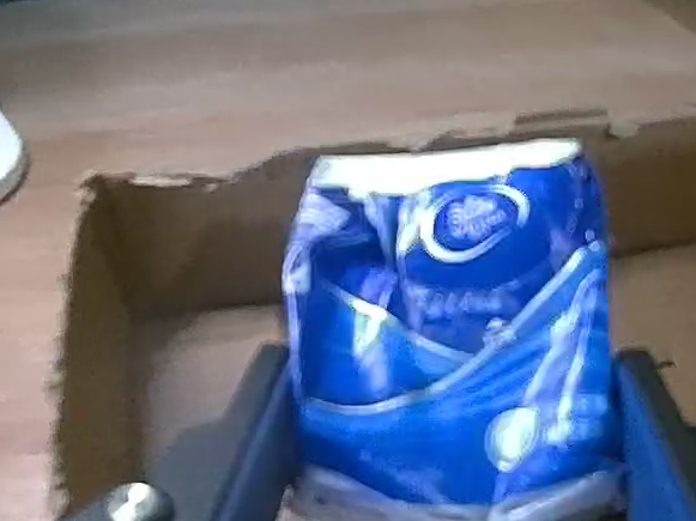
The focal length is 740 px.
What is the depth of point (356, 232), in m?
0.124
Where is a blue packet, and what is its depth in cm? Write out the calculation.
Position in the image: (443, 288)
Edge pixels: (291, 354), (608, 334)
Apparent size = √((608 − 291)² + (354 − 334)²) = 318 px
True size ≈ 5.0 cm
Depth = focal length × true size ÷ apparent size = 740 × 5.0 ÷ 318 = 11.6 cm
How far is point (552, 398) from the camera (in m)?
0.107
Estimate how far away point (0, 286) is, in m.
0.257
